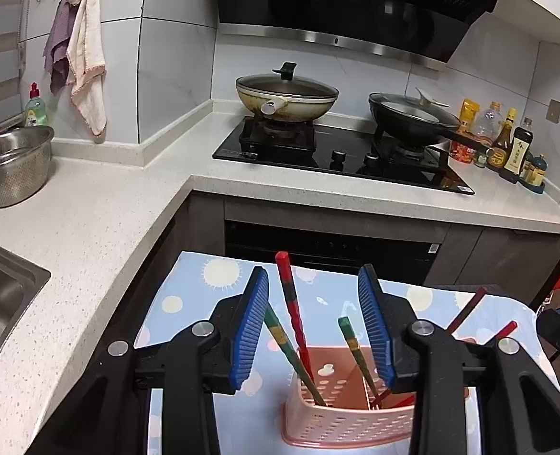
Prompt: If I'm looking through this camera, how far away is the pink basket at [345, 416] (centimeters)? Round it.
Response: 20cm

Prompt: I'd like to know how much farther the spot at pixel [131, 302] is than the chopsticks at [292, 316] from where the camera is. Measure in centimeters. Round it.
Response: 21cm

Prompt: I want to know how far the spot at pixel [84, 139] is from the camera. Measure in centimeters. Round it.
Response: 63cm

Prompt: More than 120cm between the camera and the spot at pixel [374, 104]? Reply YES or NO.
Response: NO

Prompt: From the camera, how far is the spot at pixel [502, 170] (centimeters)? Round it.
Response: 90cm

